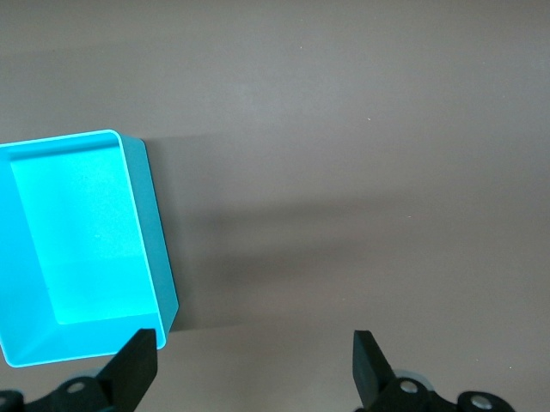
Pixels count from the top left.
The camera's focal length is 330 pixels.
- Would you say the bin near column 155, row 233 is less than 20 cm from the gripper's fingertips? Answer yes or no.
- No
